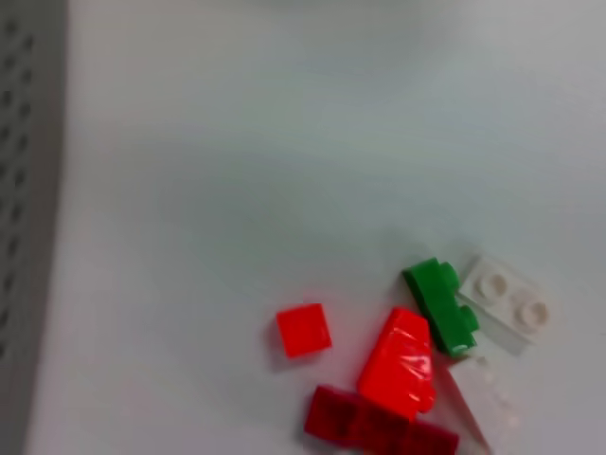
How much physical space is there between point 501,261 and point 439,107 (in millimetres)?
57

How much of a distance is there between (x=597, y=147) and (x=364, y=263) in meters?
0.09

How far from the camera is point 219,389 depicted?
7.63 inches

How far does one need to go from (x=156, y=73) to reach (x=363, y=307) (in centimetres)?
10.9

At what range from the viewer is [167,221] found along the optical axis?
20.0cm

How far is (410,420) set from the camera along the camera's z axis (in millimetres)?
183

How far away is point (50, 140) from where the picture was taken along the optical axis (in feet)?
0.62

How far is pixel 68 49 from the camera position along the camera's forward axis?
207 mm

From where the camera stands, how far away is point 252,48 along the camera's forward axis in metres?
0.20

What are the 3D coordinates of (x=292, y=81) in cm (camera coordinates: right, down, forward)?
(-0.2, -5.2, 20.3)

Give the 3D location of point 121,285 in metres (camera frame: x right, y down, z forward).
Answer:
(-0.060, 0.019, 0.198)

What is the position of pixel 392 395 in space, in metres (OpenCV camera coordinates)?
(0.030, 0.052, 0.183)

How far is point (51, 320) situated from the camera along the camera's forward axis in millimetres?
197

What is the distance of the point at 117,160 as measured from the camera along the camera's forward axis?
202 mm

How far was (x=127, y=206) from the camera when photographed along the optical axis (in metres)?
0.20

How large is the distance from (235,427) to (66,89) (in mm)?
130

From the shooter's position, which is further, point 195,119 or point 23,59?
point 195,119

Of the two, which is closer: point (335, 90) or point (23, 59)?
point (23, 59)

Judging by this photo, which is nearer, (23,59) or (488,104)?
(23,59)

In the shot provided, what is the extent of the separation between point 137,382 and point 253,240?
0.06 metres

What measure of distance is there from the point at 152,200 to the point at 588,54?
160 millimetres
